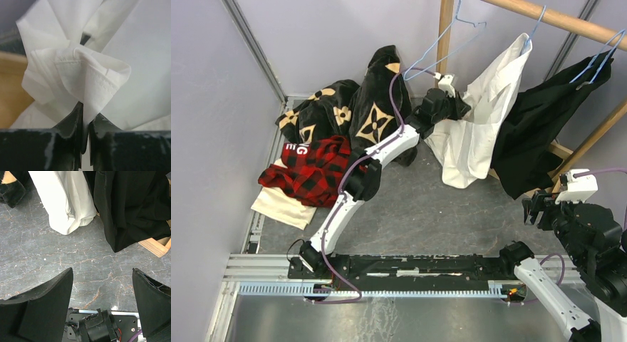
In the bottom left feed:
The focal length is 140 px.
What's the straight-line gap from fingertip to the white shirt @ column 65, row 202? Roughly 17.6 cm.
